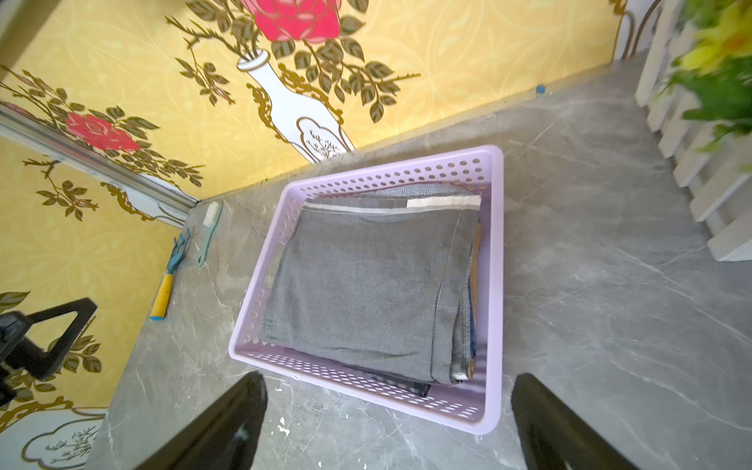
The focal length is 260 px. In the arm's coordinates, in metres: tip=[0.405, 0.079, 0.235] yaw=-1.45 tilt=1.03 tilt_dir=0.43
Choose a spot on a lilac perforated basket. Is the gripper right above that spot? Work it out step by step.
Lilac perforated basket: at (471, 400)
Going straight down, the gripper lands at: (483, 390)
Error right in the picture ≈ -0.013 m
Error up in the picture ≈ -0.009 m
Picture right, in the arm's axes = (cos(yaw), sin(yaw)) = (cos(-1.45), sin(-1.45)) = (0.121, -0.993)
Picture up, in the arm's axes = (-sin(yaw), cos(yaw)) = (0.993, 0.121)
Move = error right × picture right + error up × picture up = -0.013 × (0.121, -0.993) + (-0.009) × (0.993, 0.121) = (-0.011, 0.012) m
Goal = tip + move = (0.405, 0.079) + (-0.011, 0.012) = (0.394, 0.091) m
Length of the move = √((-0.011)² + 0.012²) = 0.016 m
Lined up (within 0.02 m)? 0.016 < 0.02, so yes
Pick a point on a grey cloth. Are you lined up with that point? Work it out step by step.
Grey cloth: at (369, 289)
Going straight down, the gripper lands at: (483, 390)
Error right in the picture ≈ -0.100 m
Error up in the picture ≈ 0.094 m
Picture right, in the arm's axes = (cos(yaw), sin(yaw)) = (cos(-1.45), sin(-1.45)) = (0.121, -0.993)
Picture up, in the arm's axes = (-sin(yaw), cos(yaw)) = (0.993, 0.121)
Move = error right × picture right + error up × picture up = -0.100 × (0.121, -0.993) + 0.094 × (0.993, 0.121) = (0.081, 0.111) m
Goal = tip + move = (0.405, 0.079) + (0.081, 0.111) = (0.486, 0.190) m
Length of the move = √(0.081² + 0.111²) = 0.137 m
Lined up (within 0.02 m)? 0.137 ≥ 0.02, so no
